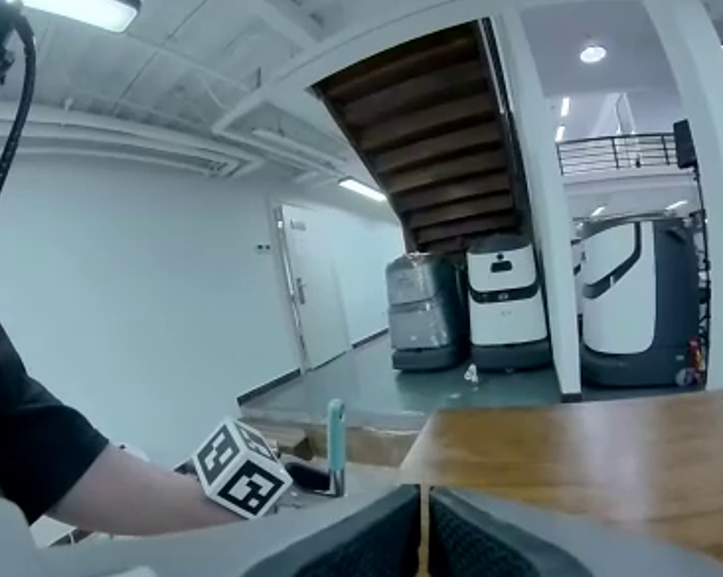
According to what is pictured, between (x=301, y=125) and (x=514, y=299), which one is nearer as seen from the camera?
(x=514, y=299)

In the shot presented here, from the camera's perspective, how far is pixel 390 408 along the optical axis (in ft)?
6.506

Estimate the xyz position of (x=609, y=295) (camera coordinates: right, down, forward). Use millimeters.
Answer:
(1395, -10, 1343)

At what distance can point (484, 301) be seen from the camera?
212.8 centimetres

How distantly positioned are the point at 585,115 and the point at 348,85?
645.2cm

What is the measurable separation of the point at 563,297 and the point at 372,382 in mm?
1852

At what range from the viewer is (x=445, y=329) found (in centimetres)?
250.4

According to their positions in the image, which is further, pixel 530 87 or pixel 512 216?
pixel 512 216

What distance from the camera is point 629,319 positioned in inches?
49.24

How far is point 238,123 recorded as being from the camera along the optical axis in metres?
2.370

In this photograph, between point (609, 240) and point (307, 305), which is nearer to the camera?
point (609, 240)

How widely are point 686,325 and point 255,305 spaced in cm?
353.6

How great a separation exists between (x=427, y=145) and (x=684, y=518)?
2.803m

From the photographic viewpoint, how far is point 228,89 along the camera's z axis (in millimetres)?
2053

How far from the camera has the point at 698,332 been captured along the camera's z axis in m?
1.010

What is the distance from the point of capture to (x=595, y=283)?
1.431 metres

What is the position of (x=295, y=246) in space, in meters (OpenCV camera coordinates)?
(-0.792, -0.511, 3.669)

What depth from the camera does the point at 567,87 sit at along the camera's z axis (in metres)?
4.741

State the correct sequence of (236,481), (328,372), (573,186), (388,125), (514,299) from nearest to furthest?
(236,481) < (514,299) < (388,125) < (328,372) < (573,186)

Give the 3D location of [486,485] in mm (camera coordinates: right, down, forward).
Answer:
(218, 357, 435)

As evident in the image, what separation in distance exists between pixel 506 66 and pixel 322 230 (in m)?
2.926

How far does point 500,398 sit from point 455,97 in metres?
2.264

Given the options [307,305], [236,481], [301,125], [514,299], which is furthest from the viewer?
[307,305]
